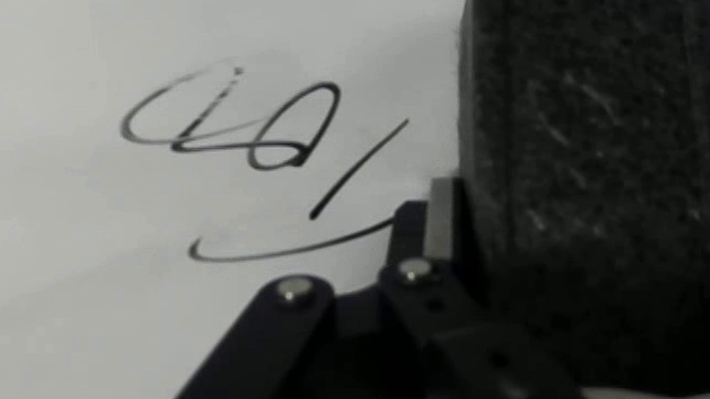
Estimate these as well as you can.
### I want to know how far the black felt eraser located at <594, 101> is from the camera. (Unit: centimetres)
Approximately 13.9cm.

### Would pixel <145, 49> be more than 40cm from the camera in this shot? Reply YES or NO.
NO

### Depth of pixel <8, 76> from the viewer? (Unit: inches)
Depth: 6.1in.

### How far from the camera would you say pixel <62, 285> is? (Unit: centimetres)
It's roughly 15.6cm from the lens.

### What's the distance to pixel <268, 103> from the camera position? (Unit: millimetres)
Maybe 170mm.

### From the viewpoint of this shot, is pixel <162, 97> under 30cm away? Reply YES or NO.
YES

